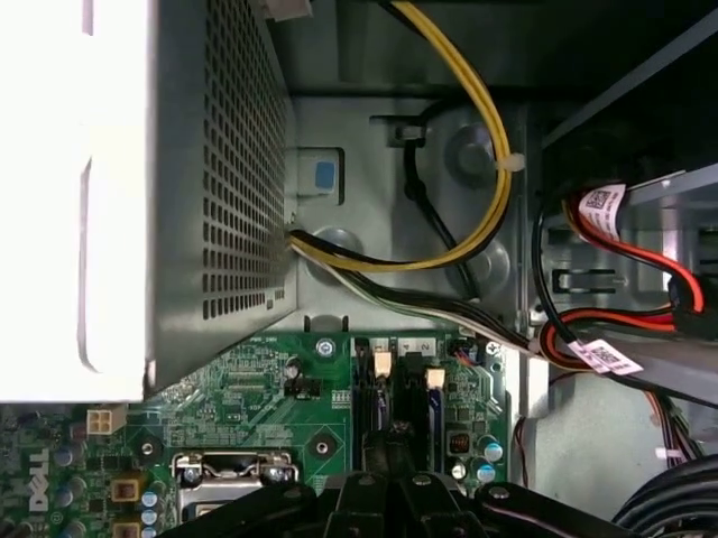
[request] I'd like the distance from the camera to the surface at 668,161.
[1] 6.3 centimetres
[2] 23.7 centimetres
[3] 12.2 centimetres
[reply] [3]
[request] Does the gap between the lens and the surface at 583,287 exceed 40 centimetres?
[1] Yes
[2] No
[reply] [2]
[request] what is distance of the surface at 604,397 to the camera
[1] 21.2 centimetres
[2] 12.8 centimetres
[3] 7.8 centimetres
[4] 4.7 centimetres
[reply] [1]
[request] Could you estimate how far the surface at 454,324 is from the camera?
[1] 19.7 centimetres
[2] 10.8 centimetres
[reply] [1]
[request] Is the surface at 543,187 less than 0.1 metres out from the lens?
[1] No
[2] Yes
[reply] [1]
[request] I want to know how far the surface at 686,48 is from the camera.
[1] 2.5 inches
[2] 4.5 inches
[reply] [2]
